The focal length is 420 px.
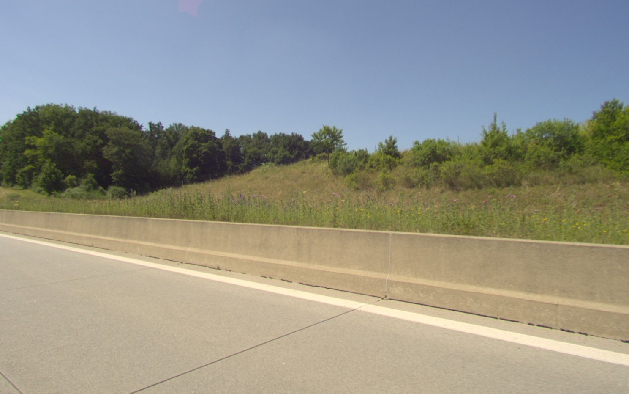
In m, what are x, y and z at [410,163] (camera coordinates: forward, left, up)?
(42.09, -9.54, 3.19)

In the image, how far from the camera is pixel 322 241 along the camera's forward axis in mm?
6923

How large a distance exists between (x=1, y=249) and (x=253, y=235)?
9.27m

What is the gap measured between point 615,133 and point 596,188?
5.41 metres

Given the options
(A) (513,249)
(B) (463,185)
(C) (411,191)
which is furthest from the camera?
(C) (411,191)

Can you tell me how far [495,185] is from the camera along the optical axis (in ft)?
107

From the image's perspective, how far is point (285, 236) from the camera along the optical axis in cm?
745

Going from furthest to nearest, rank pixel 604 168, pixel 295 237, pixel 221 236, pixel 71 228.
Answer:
pixel 604 168 → pixel 71 228 → pixel 221 236 → pixel 295 237

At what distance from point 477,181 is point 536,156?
4544mm

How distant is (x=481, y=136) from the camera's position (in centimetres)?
3885

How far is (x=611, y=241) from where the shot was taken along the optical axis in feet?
15.9

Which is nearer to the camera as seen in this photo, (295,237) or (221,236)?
(295,237)

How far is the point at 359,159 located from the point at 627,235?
40.0 m

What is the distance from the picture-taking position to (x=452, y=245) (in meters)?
5.58

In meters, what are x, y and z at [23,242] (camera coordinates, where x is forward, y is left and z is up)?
(14.11, 9.91, -1.50)

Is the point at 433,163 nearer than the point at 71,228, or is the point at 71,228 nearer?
the point at 71,228

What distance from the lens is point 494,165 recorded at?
1341 inches

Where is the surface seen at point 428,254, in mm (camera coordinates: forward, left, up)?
(5756, -1532, -750)

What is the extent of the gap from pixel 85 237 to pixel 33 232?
4883 mm

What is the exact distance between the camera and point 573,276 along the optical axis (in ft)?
15.4

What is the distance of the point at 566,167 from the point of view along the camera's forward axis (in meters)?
30.8

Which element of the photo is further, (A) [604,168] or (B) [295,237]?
(A) [604,168]

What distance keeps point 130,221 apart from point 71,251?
210 centimetres
